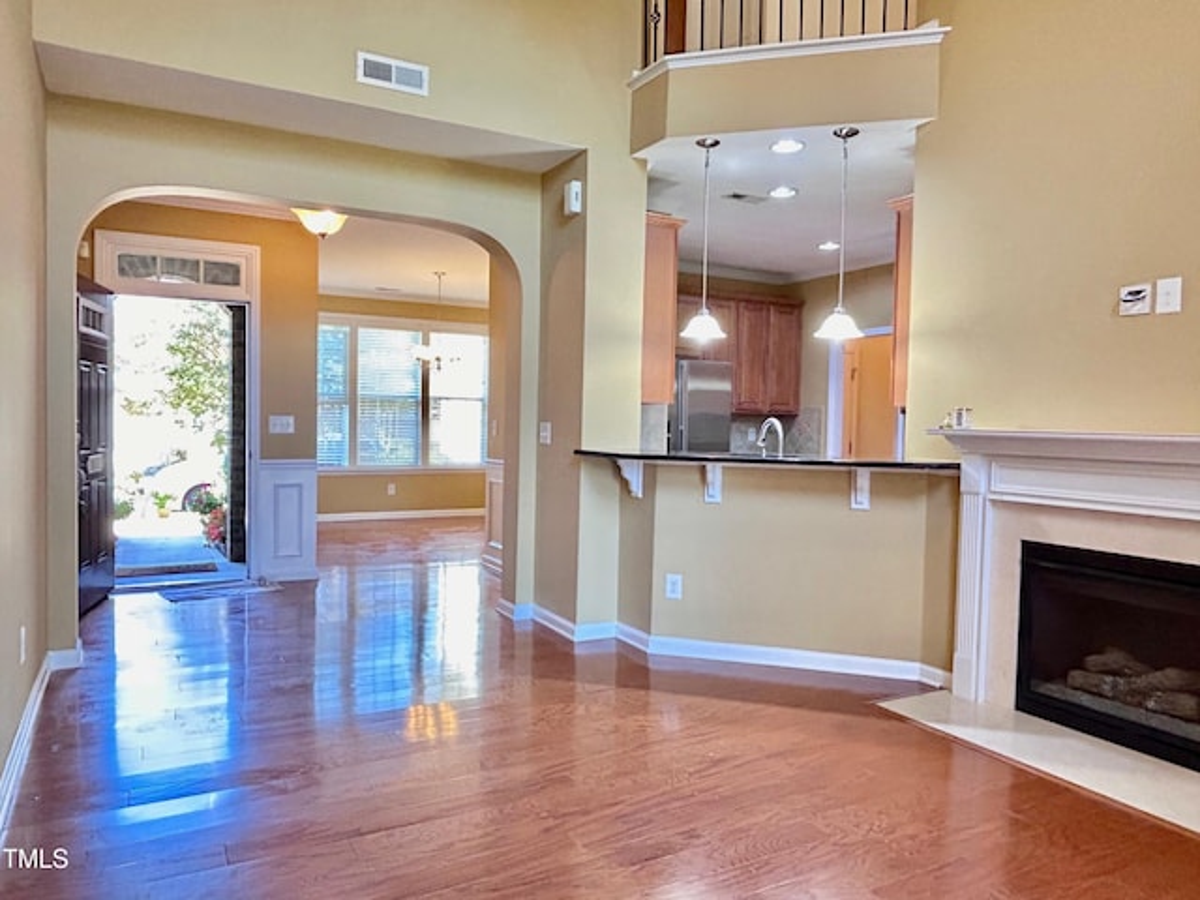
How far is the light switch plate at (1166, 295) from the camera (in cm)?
291.8
